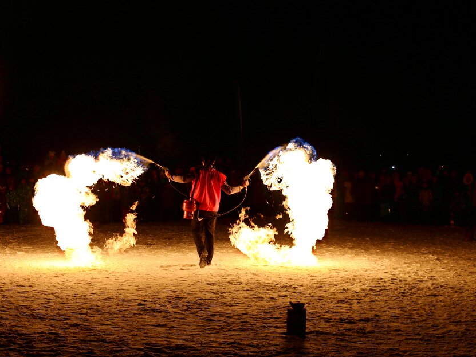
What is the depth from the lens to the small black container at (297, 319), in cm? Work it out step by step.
Opposite edges: (297, 302), (295, 336)
Physical size parallel to the image plane ≈ 34.1 cm
Size in pixels = √((297 - 295)² + (336 - 302)²) = 34 px
Focal length ≈ 620 px
Distance = focal length · physical size / size in pixels = 620 · 34.1 / 34 = 621.8 cm
